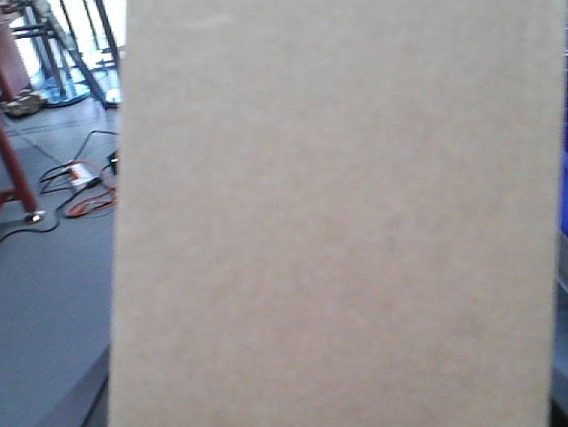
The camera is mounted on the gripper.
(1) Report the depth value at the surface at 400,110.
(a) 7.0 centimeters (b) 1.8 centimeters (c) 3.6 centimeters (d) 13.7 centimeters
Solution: a
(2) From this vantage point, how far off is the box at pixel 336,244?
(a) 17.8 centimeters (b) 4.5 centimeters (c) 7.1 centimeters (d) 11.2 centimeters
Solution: c
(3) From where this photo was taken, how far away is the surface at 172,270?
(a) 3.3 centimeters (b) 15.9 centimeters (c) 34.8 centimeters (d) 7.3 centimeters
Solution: d
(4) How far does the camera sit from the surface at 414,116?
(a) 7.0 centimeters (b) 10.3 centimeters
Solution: a
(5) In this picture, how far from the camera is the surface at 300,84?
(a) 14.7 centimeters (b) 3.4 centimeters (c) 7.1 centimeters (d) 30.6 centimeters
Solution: c
